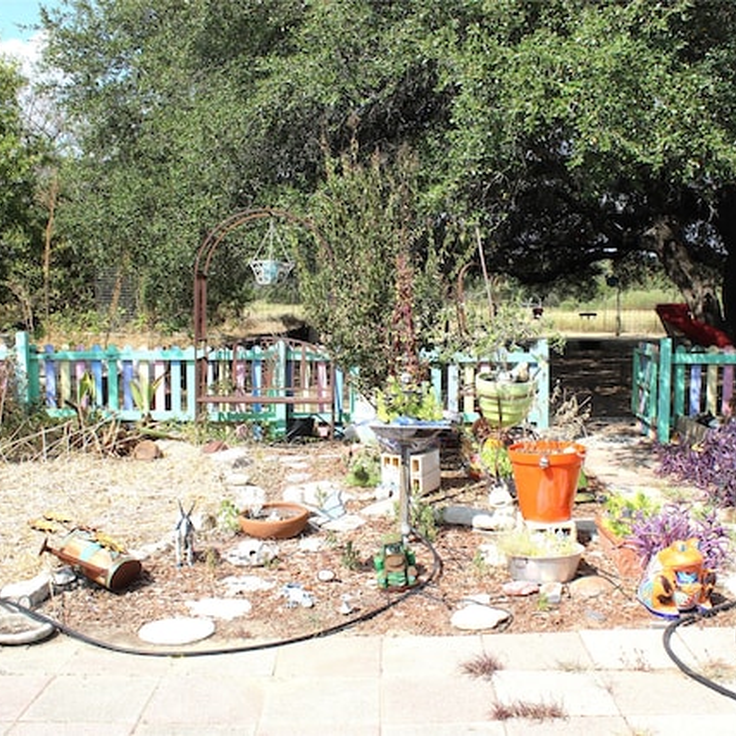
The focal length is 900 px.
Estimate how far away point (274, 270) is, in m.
8.33
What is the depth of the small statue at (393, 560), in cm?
457.0
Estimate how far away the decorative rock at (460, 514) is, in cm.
575.8
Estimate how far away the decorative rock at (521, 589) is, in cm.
450.0
